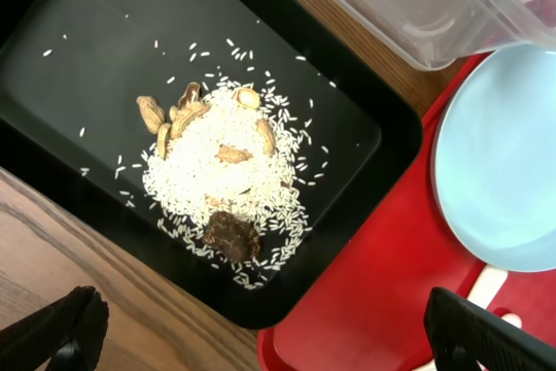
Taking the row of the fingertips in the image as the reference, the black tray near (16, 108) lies above it.
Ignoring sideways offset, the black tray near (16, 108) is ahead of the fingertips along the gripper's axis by 155 millimeters.
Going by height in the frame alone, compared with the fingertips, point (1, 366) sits lower.
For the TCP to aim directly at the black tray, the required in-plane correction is 169 millimeters to the left and 21 millimeters up.
